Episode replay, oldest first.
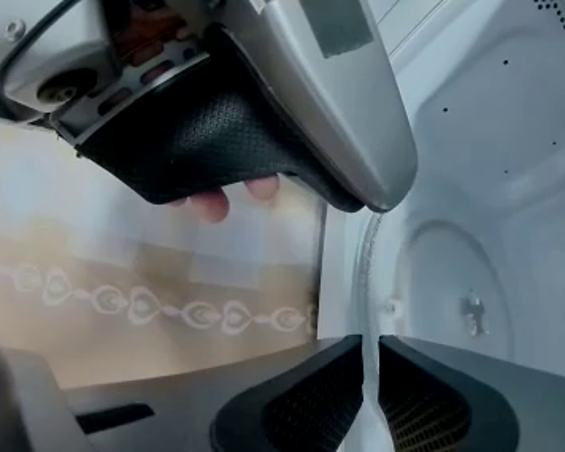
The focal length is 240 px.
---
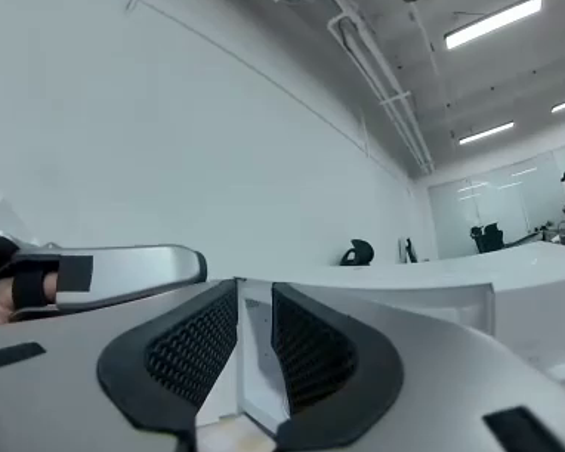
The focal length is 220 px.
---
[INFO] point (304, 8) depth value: 1581 millimeters.
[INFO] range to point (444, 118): 4178 millimeters.
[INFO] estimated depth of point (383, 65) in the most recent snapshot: 1873 millimeters.
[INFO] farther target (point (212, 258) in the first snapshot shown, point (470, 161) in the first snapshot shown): Point (470, 161) in the first snapshot shown.
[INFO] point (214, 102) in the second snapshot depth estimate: 902 millimeters.
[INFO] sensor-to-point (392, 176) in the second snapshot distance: 3401 millimeters.
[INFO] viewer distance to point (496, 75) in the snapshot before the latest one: 112 millimeters.
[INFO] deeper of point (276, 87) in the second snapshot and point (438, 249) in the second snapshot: Point (438, 249) in the second snapshot.
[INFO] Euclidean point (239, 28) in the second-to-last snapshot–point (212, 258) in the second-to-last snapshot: 118 millimeters.
